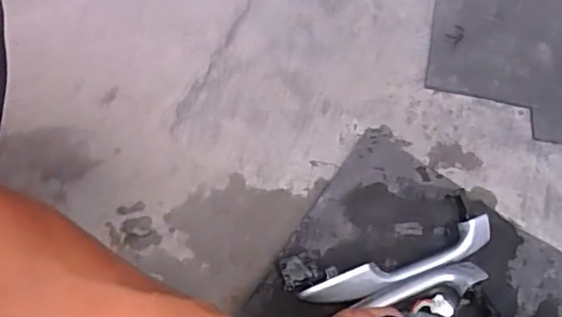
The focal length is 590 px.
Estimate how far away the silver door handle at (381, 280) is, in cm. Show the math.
Opposite edges: (304, 301), (490, 223)
Physical size ≈ 20.2 cm
Size in the image = √((490 − 304)² + (301 − 223)²) = 202 px
Distance from the camera = focal length × physical size / size in the image = 590 × 20.2 / 202 = 59.0 cm
